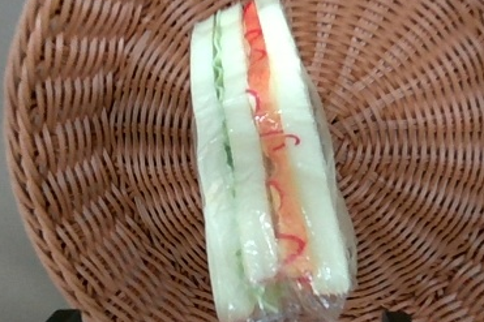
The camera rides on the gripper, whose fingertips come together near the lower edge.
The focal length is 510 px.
**How much should the end effector move right or left, up or down, and forward or back to get to the sandwich near (262,179)?
A: right 0.8 centimeters, then up 4.0 centimeters, then forward 3.1 centimeters
B: right 0.8 centimeters, then down 4.0 centimeters, then forward 3.1 centimeters**
A: right 0.8 centimeters, then up 4.0 centimeters, then forward 3.1 centimeters

